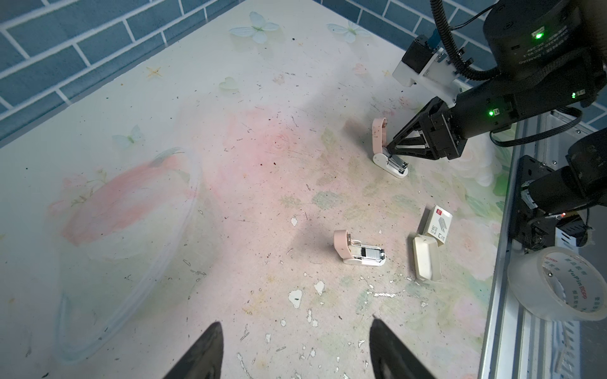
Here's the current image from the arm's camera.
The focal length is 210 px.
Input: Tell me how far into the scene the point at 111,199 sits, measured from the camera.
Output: Approx. 11.5 inches
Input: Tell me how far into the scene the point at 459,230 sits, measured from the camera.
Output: Approx. 14.2 inches
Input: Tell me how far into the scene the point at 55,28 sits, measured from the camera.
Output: Approx. 12.2 inches
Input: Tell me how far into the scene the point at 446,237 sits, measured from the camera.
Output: Approx. 13.8 inches
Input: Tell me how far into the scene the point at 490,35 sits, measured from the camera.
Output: Approx. 7.9 inches
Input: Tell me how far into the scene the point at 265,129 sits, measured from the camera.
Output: Approx. 14.9 inches
